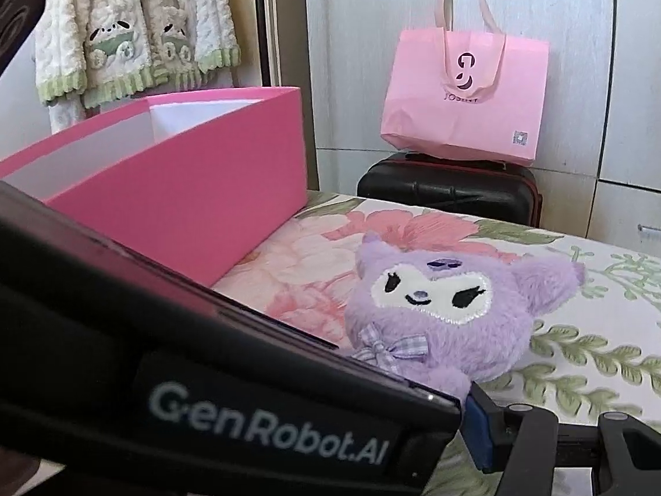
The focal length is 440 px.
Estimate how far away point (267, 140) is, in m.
0.309
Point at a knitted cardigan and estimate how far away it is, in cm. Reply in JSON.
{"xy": [107, 41], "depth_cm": 71.4}
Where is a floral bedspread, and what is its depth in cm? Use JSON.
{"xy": [647, 343], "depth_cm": 22.9}
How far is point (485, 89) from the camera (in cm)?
75.8
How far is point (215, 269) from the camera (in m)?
0.283
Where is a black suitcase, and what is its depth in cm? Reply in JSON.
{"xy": [479, 188], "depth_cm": 78.5}
